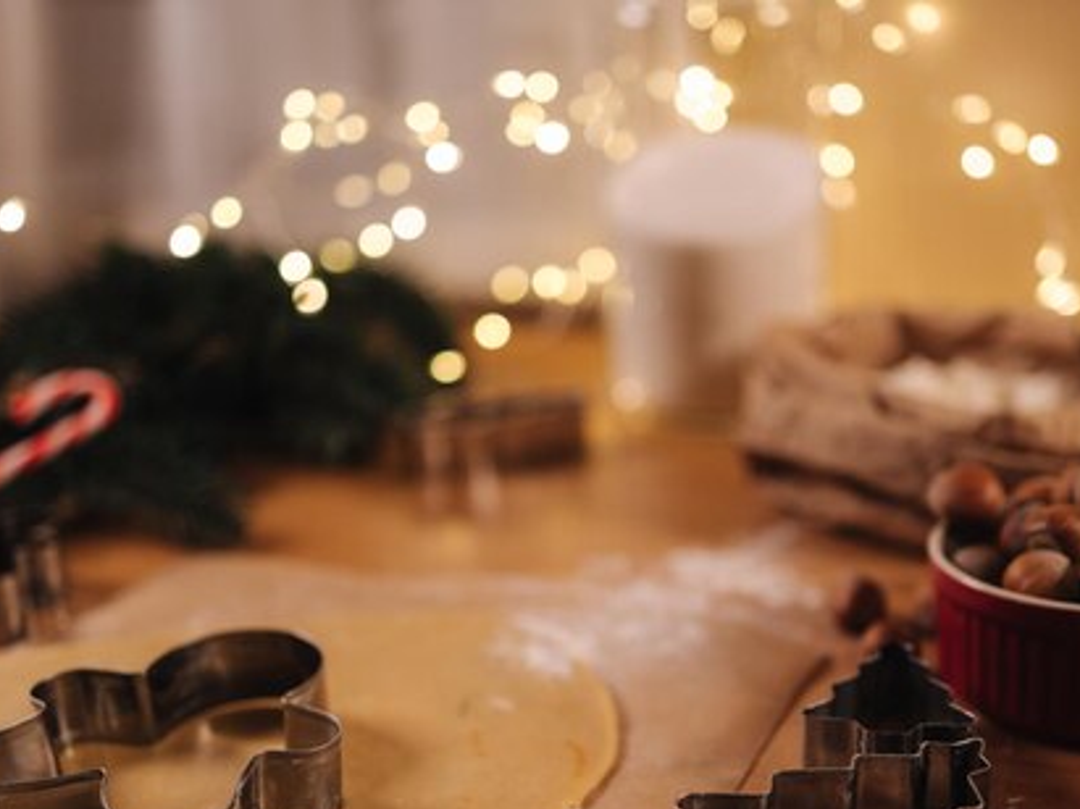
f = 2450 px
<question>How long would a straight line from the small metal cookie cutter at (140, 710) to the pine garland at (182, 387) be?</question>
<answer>244 mm.</answer>
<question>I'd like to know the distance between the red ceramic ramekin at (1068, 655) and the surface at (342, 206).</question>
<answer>510 mm.</answer>
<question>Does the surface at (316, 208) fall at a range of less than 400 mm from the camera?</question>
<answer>No.</answer>
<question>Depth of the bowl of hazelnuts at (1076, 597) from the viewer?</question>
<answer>668 mm.</answer>
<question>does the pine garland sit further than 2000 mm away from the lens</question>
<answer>No.</answer>
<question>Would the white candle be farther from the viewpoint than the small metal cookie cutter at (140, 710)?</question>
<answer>Yes.</answer>
